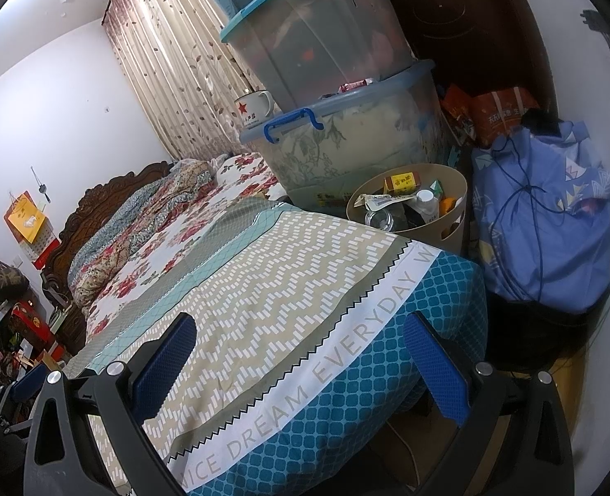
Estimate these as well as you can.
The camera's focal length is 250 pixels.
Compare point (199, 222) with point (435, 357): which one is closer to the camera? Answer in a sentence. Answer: Weighing point (199, 222) against point (435, 357) for camera distance, the nearer is point (435, 357).
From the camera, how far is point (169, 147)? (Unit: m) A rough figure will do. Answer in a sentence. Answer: The estimated depth of point (169, 147) from the camera is 2.16 meters.
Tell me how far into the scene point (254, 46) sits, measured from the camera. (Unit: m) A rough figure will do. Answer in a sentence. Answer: Measured from the camera, point (254, 46) is 0.46 meters away.
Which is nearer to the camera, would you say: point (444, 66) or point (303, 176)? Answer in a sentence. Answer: Of point (444, 66) and point (303, 176), the one in front from the camera's view is point (303, 176).
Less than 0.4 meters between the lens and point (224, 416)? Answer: yes
